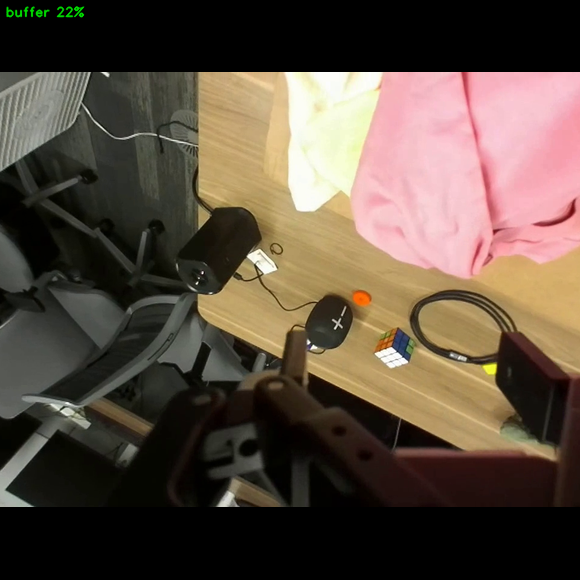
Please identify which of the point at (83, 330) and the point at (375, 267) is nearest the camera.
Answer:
The point at (375, 267).
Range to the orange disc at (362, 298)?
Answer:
97 centimeters.
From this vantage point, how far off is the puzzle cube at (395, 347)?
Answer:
97 centimeters.
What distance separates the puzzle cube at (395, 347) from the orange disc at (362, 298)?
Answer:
13 centimeters.
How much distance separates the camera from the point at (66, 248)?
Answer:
317 centimeters.
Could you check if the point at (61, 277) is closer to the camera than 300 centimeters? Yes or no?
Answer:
Yes.
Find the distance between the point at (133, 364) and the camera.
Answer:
177 centimeters.
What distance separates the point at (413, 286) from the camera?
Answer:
88 centimeters.
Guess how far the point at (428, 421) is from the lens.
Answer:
122 centimeters.
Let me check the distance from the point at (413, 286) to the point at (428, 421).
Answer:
53 centimeters.
